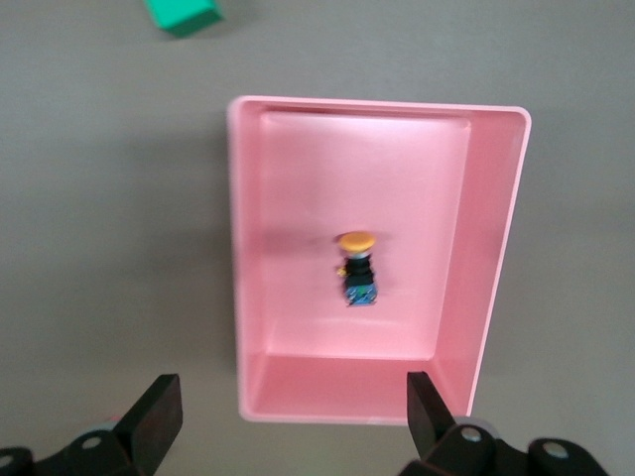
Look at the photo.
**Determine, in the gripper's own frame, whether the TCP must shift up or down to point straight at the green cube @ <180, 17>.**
up

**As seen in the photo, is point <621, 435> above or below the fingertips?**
Below

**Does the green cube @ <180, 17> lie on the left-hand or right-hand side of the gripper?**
left

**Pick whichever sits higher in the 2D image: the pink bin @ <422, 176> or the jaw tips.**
The pink bin @ <422, 176>

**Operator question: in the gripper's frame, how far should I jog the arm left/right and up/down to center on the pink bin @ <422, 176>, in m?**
right by 0.124, then up by 0.099

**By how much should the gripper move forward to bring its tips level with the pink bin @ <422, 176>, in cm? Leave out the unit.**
26.5

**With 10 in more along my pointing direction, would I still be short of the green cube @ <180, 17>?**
No

